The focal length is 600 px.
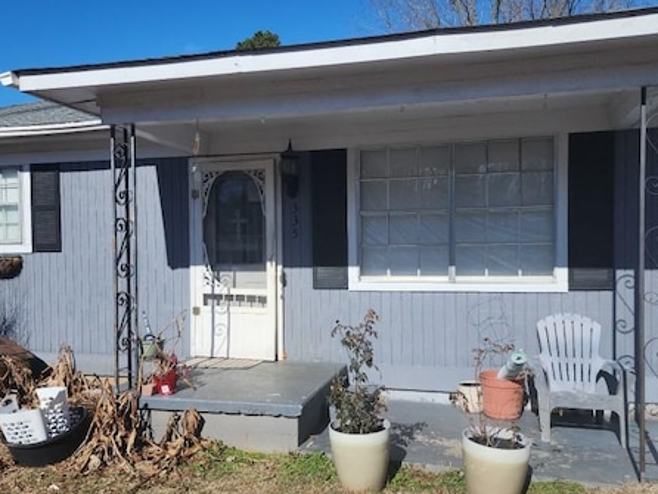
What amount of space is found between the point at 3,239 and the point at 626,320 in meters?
6.18

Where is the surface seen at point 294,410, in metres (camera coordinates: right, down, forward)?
(-0.24, 1.12, 4.02)

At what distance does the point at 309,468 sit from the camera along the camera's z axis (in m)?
3.77

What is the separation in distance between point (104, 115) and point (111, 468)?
2566mm

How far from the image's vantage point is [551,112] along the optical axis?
16.3 ft

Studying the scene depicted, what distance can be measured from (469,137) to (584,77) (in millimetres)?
1457

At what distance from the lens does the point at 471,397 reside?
4.98 metres

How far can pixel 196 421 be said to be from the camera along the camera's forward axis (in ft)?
13.7

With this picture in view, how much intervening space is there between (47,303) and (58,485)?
10.1 ft

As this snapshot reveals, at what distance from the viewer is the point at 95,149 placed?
608 cm

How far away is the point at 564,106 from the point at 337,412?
3114 millimetres

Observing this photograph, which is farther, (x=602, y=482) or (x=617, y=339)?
(x=617, y=339)

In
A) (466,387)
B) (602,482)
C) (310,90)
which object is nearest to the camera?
(602,482)

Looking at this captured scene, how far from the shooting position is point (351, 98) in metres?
4.14

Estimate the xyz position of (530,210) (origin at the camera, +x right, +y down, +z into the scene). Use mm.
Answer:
(1697, -305, 5116)

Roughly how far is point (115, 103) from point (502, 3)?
1266cm

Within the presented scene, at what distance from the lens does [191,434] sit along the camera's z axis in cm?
412

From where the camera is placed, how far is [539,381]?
170 inches

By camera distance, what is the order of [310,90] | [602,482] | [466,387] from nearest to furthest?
[602,482], [310,90], [466,387]

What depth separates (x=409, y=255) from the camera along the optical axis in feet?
17.6

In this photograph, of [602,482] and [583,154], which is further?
[583,154]

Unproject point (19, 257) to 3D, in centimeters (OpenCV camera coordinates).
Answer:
(-331, 11, 632)

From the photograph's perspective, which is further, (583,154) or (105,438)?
(583,154)
